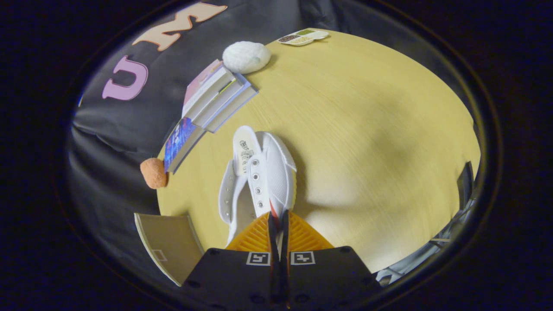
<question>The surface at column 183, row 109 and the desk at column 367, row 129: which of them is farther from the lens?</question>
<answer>the surface at column 183, row 109</answer>
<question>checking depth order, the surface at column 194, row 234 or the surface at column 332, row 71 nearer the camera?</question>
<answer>the surface at column 332, row 71</answer>
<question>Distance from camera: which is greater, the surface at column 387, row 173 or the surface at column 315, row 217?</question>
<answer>the surface at column 315, row 217</answer>
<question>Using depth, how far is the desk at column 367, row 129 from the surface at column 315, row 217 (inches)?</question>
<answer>6.7 inches</answer>
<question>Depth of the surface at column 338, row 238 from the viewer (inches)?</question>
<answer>6.6 inches</answer>
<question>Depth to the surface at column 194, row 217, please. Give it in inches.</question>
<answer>13.0 inches</answer>
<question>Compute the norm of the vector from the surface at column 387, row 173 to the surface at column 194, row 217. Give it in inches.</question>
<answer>18.5 inches</answer>
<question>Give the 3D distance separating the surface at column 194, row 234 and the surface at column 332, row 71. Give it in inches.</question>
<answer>23.2 inches</answer>
